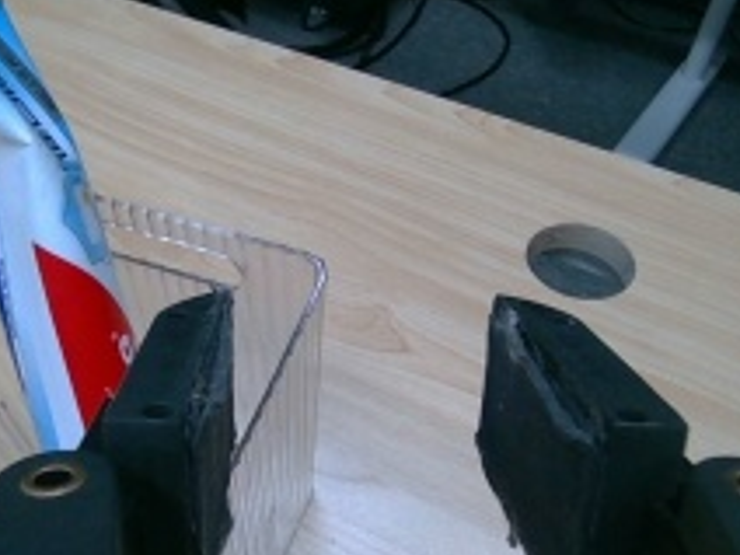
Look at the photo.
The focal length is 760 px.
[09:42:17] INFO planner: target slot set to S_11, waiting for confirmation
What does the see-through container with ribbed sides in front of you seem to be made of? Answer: Clear plastic
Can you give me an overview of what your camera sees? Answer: I'm looking down at a desk with a light wood-grain top, with my open gripper in the foreground. On the left is a clear ribbed bin beside a blue, white and red package, and on the right there is a round hole in the desk. Beyond the desk's edge I can see dark cables and a grey leg on a dark floor.
Quick one: the spot @ (19, 211) nearer the lens than the round grey grommet @ (577, 260)? Answer: Yes.
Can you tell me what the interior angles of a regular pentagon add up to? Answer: The interior angles of a regular pentagon add up to 540 degrees.
Of the spot at (657, 493) and the spot at (54, 54), is the latter farther from the camera? Answer: Yes.
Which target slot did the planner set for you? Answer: The planner set the target slot to S_11.
What is the distance between the camera and the spot at (89, 497)? Answer: 6.4 centimetres.
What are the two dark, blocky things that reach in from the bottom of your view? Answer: They are the fingers of your gripper.
